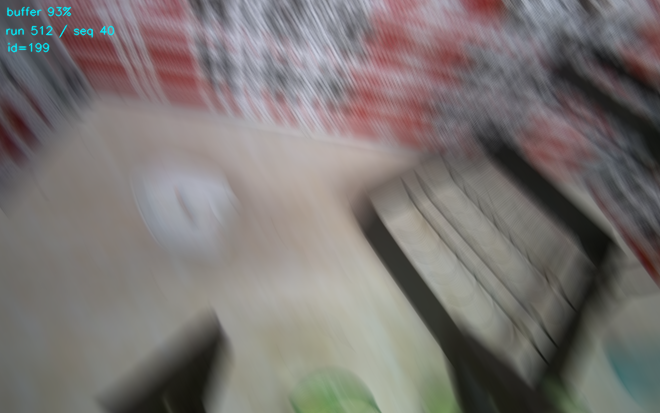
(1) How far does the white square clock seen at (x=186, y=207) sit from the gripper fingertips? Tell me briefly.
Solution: Looks like 22.9 cm.
